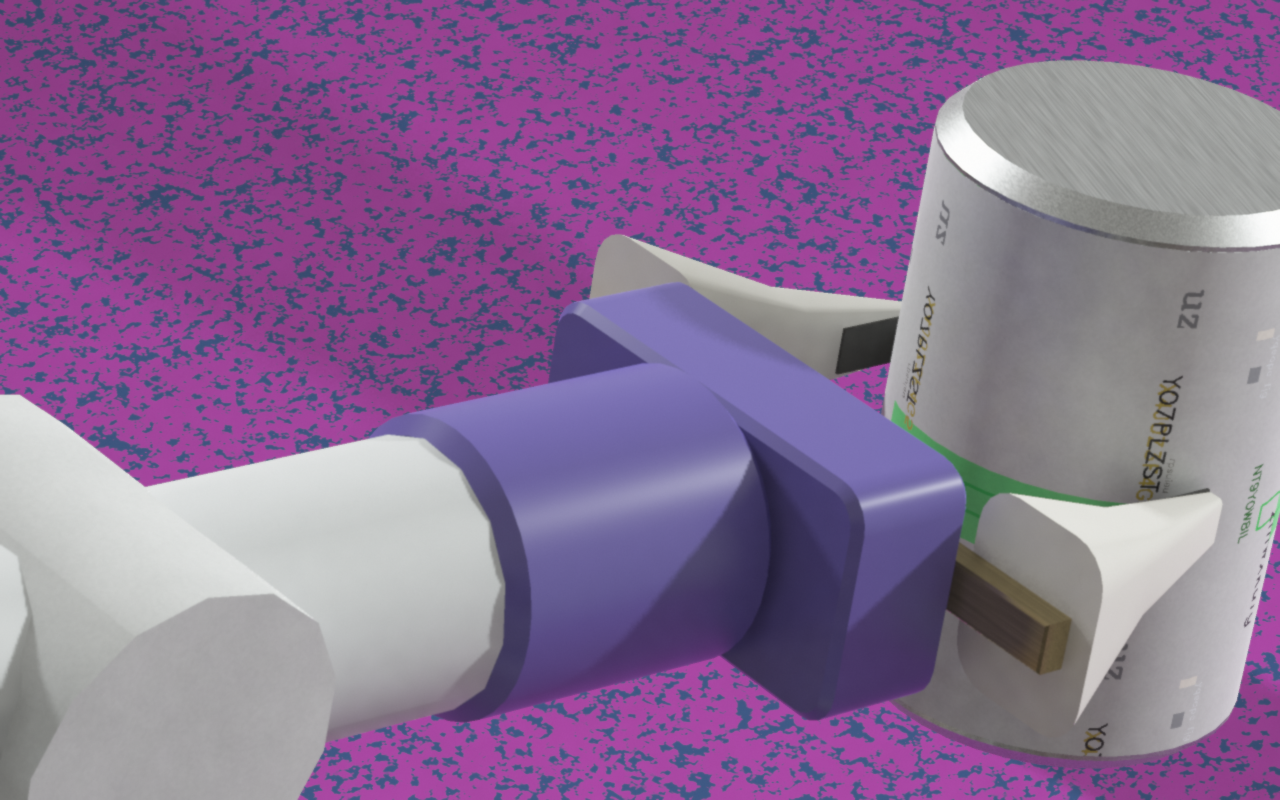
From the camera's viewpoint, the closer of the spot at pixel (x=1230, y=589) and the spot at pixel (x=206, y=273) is the spot at pixel (x=1230, y=589).
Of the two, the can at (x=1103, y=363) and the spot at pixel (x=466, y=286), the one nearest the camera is the can at (x=1103, y=363).
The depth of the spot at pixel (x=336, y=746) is 8.1 feet.
